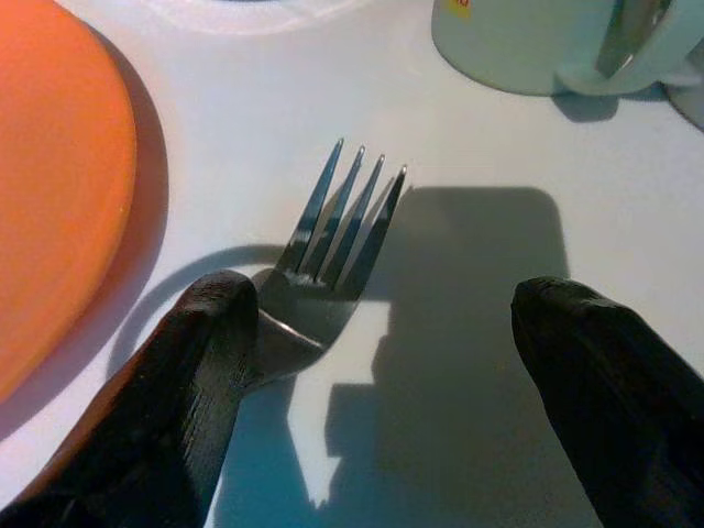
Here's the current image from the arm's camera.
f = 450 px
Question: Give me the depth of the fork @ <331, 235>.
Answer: 0.133m

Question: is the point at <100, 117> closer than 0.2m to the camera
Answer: yes

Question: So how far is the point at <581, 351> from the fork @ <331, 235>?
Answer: 0.077m

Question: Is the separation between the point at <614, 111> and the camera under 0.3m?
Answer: yes

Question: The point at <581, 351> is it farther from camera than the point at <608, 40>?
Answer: no

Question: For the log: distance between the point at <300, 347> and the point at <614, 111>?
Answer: 0.137m

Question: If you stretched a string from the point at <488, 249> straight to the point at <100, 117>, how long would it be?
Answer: 0.130m

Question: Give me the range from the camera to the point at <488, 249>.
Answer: 0.131m

